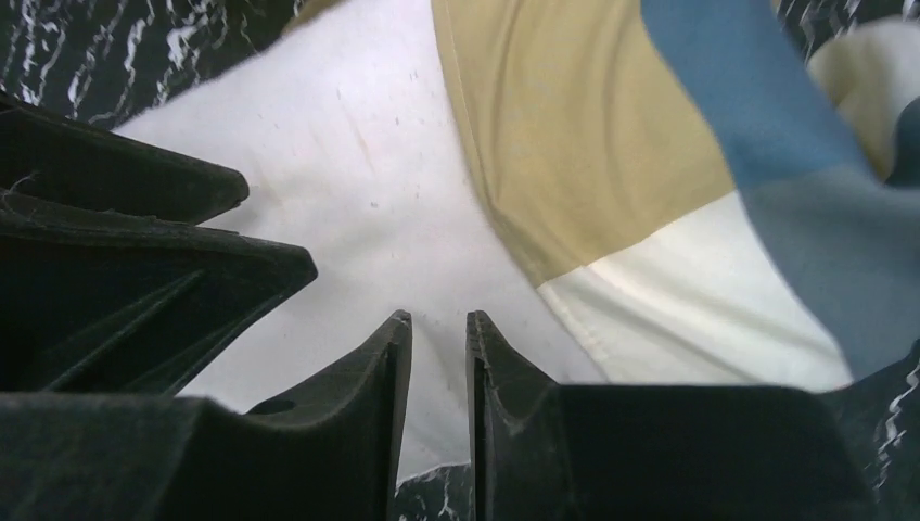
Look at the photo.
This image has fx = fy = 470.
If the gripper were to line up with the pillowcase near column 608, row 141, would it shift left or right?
Right for the pillowcase near column 608, row 141.

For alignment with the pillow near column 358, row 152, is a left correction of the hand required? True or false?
true

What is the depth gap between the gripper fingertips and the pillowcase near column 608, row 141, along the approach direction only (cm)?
Close to 7.6 centimeters.

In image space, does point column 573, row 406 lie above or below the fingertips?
Point column 573, row 406 appears below the fingertips in the photo.

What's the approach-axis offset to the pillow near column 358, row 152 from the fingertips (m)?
Roughly 0.098 meters ahead of the tips.

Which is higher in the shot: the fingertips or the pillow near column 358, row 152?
The pillow near column 358, row 152 is higher in the shot.

